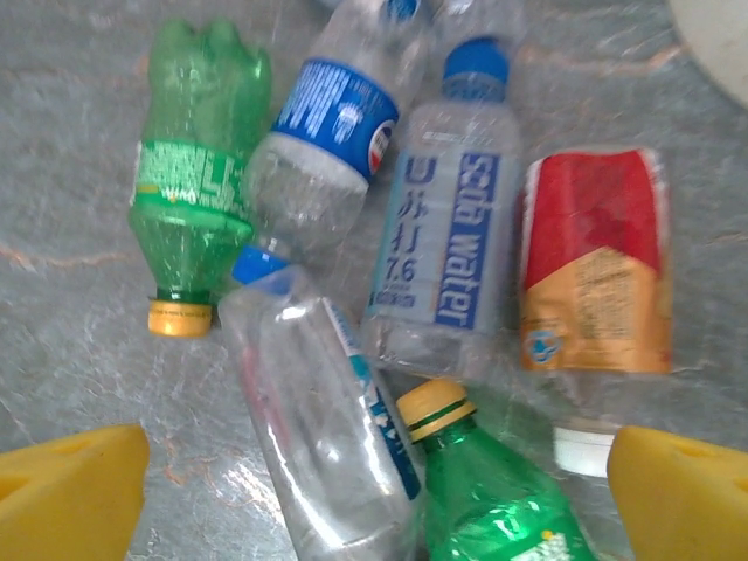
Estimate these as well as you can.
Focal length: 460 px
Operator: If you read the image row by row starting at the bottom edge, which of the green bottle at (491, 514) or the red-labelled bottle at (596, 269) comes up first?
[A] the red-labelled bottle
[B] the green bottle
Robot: [B]
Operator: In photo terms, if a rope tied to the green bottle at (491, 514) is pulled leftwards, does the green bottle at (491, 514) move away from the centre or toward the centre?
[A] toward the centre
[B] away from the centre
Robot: [A]
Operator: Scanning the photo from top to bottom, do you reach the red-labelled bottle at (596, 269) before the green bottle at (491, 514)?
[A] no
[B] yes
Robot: [B]
